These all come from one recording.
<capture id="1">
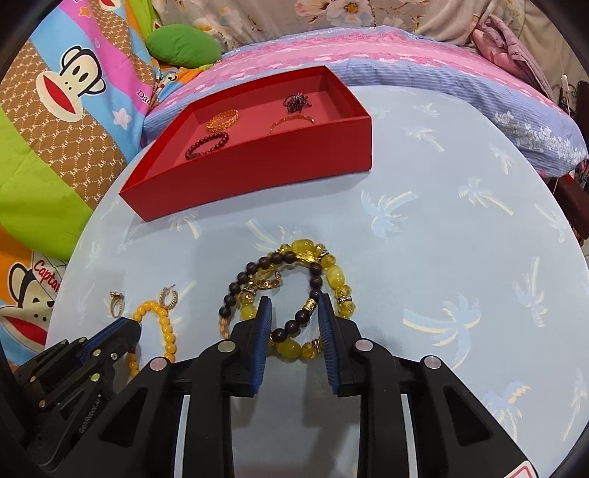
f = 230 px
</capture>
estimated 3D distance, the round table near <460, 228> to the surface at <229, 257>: 17 cm
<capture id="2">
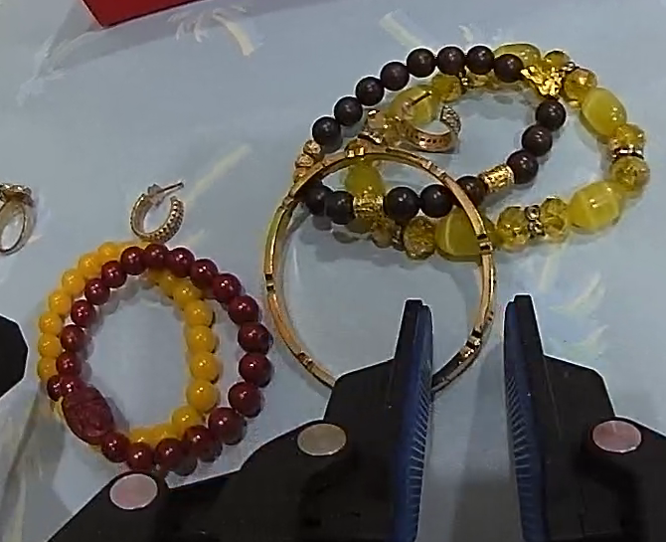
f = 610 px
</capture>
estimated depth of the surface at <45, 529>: 15 cm
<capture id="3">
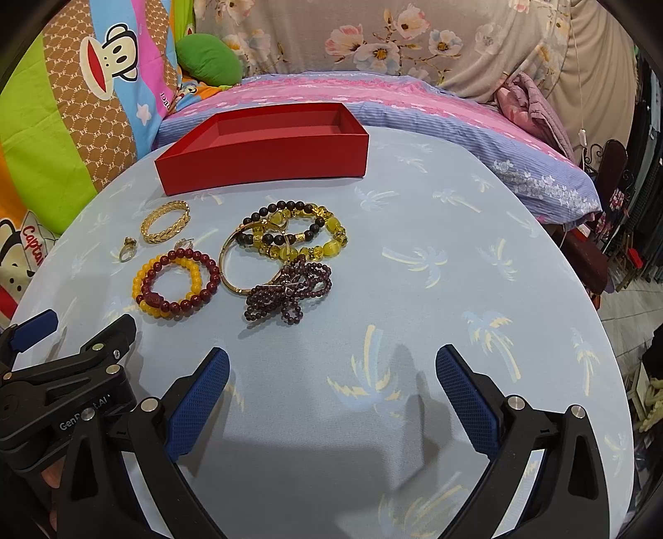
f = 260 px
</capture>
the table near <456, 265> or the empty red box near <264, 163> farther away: The empty red box
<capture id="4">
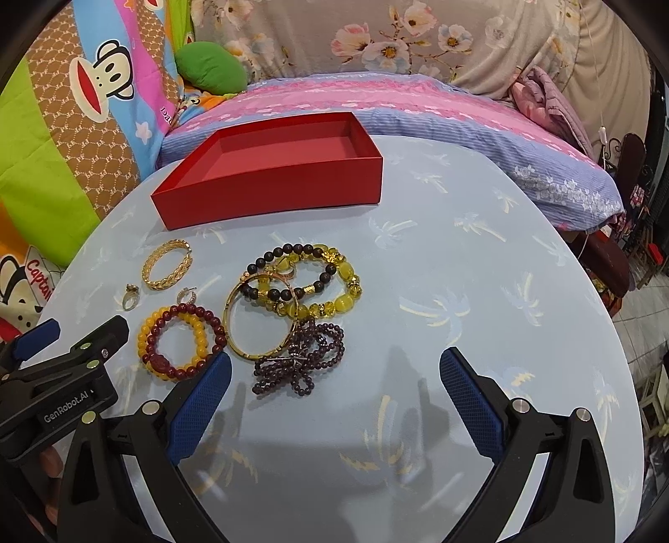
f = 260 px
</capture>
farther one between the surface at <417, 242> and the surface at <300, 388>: The surface at <417, 242>
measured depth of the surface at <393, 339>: 15 cm
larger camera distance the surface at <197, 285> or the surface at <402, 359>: The surface at <197, 285>
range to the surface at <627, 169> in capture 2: 13 cm
